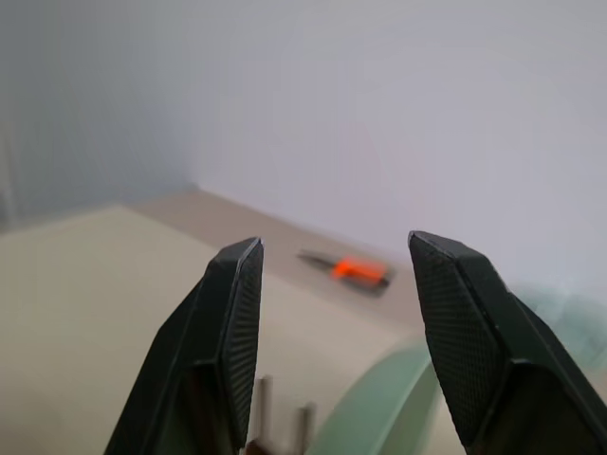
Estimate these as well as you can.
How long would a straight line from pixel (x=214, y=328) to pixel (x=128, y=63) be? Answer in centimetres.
94.8 cm
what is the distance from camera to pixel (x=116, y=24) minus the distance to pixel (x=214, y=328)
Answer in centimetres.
76.0 cm
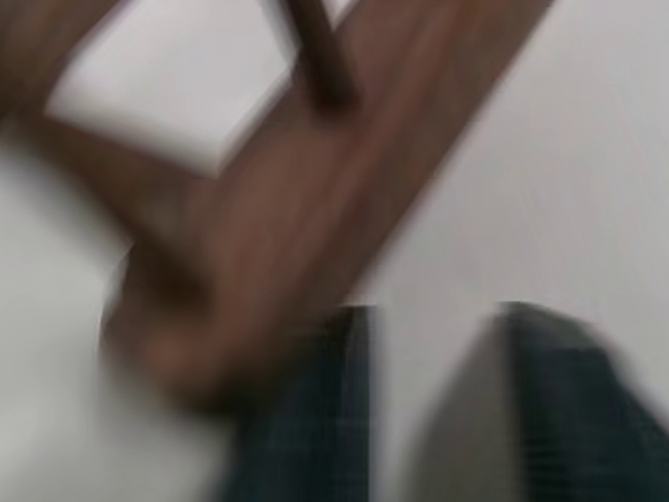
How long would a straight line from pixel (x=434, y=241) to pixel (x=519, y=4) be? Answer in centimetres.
4.7 cm
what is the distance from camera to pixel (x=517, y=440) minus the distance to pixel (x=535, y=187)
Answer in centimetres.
-3.0 cm
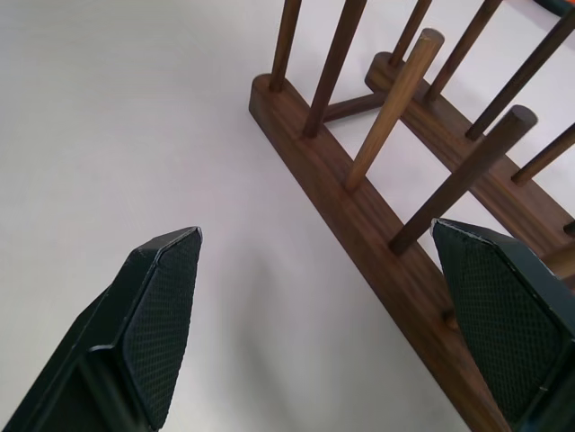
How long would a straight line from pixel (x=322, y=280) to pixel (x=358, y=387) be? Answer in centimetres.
4.7 cm
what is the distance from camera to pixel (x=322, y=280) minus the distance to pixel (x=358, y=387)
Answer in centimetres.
2.4 cm
